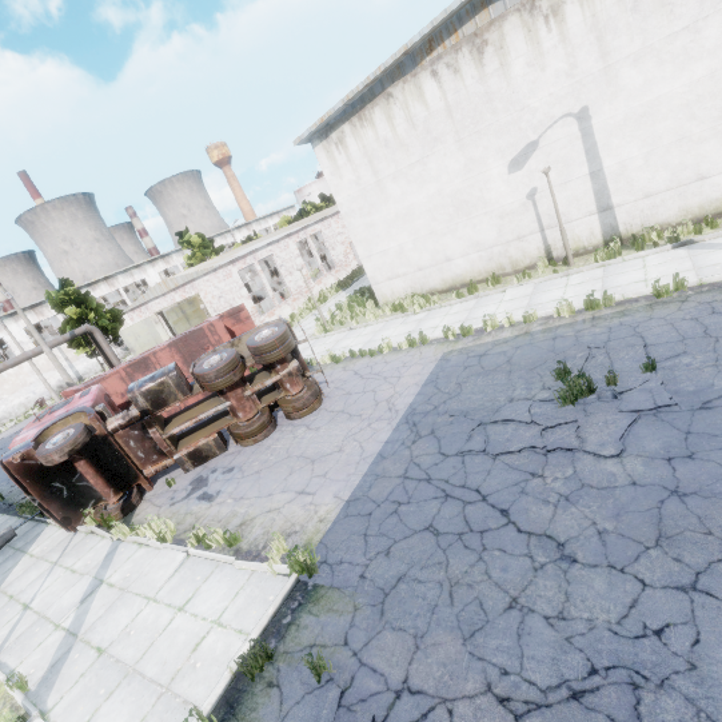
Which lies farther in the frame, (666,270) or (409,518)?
(666,270)

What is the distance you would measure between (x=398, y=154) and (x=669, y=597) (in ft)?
51.9

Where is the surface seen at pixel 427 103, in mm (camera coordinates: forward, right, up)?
(15092, 2319, 9097)

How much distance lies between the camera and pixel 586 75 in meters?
12.9

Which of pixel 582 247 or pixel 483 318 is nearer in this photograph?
pixel 483 318

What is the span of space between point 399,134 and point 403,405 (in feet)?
36.0

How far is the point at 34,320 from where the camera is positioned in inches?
1776

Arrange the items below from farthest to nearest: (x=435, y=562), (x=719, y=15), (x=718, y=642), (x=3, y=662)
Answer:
(x=719, y=15), (x=3, y=662), (x=435, y=562), (x=718, y=642)

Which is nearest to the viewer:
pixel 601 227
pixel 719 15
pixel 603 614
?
pixel 603 614

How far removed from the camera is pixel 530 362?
10.1 metres

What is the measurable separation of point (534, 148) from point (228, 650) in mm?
15894

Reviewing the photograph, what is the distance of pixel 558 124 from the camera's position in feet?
45.2

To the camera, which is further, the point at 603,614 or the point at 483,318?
the point at 483,318

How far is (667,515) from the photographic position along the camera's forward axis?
535cm

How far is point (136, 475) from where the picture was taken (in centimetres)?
1201

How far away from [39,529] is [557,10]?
2219cm

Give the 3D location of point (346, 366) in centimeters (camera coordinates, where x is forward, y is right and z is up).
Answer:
(1514, -55, -17)

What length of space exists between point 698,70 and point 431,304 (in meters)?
9.87

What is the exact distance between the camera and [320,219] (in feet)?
110

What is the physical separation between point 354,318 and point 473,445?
40.7 ft

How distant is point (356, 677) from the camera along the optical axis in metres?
5.04

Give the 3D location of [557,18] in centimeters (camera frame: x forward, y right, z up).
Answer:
(1256, 566, 996)

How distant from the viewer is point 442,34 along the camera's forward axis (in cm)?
1392
